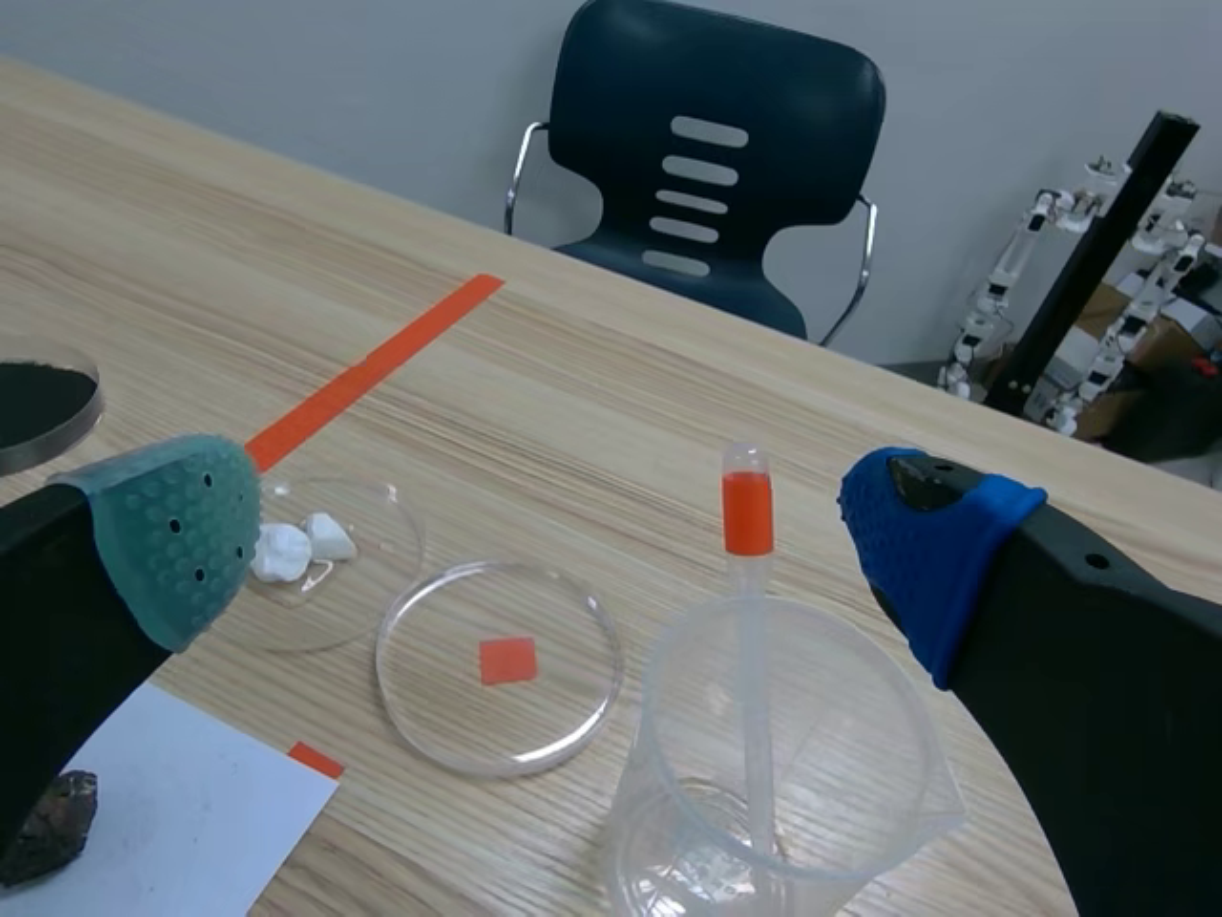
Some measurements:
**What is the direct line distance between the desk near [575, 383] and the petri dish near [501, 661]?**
19.0 cm

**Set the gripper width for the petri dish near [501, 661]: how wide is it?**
9.2 cm

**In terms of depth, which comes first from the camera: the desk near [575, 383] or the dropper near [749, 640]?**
the dropper

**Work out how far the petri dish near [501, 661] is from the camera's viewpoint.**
28.5 cm

